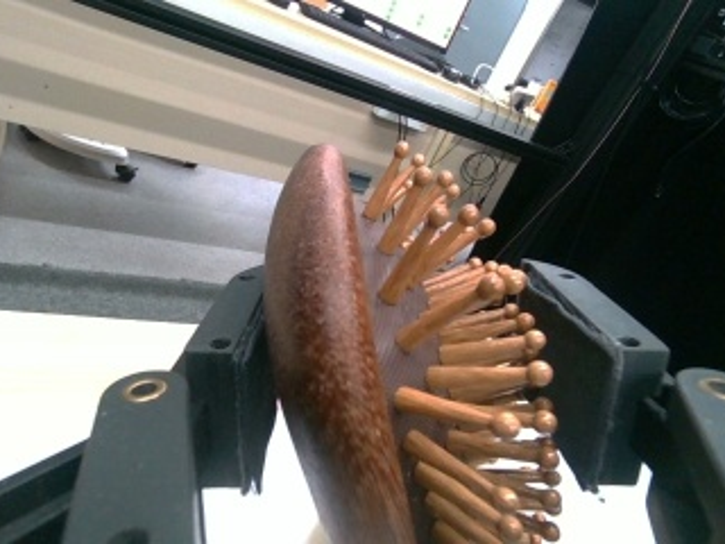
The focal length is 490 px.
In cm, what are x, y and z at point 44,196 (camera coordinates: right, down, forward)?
(-92.9, -22.2, 140.6)

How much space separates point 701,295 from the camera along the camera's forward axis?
120.0cm

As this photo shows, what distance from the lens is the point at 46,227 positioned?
129.6 cm

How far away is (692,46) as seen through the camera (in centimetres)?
115.4

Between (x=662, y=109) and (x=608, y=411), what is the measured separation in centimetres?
142.4

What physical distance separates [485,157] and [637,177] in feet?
1.469

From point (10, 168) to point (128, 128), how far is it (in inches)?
22.52

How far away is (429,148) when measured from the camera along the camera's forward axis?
149.0 cm

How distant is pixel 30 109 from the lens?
3.507 ft

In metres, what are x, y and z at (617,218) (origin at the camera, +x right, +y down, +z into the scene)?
(0.702, -0.147, 1.366)

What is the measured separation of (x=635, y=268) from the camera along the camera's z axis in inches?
52.85

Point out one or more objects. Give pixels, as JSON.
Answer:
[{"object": "brush", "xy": [347, 363]}]

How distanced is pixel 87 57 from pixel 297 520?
1137mm

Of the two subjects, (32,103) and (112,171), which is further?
(112,171)

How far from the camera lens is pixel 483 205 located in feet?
5.476

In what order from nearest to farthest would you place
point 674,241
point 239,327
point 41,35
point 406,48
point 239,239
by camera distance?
point 239,327, point 41,35, point 674,241, point 406,48, point 239,239

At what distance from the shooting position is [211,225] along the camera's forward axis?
166.5 cm

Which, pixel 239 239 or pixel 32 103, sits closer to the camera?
pixel 32 103
